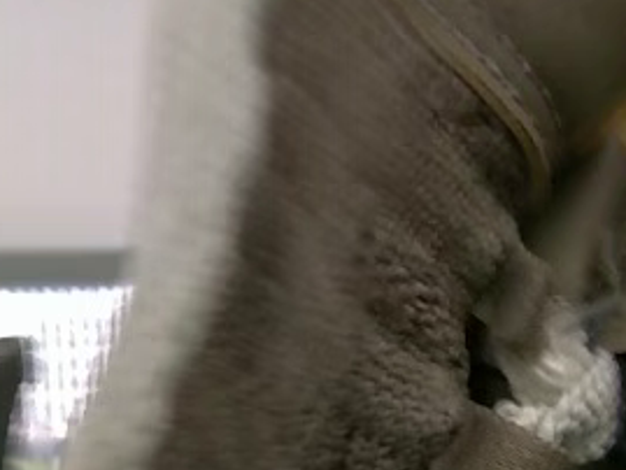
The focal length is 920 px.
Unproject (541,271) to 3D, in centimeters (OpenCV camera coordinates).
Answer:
(2.4, 0.4, 10.1)

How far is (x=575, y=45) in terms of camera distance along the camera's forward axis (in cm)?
9.9

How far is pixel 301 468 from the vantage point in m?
0.092

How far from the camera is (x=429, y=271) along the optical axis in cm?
9.4

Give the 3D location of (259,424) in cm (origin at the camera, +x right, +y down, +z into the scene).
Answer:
(-0.5, 1.9, 9.0)

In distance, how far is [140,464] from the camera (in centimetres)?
8.5

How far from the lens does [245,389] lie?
8.9 cm

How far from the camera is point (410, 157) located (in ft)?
0.307

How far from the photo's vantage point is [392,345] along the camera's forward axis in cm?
9.3

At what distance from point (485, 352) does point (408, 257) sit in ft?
0.050

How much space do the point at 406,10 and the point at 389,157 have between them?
1.5 cm

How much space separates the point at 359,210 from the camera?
0.303 feet

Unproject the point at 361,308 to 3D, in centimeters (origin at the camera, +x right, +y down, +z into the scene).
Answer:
(0.5, 0.7, 9.2)

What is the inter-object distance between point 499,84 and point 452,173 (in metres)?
0.010

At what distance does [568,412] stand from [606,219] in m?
0.024

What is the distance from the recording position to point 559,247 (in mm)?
105

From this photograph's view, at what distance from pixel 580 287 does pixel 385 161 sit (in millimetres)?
29
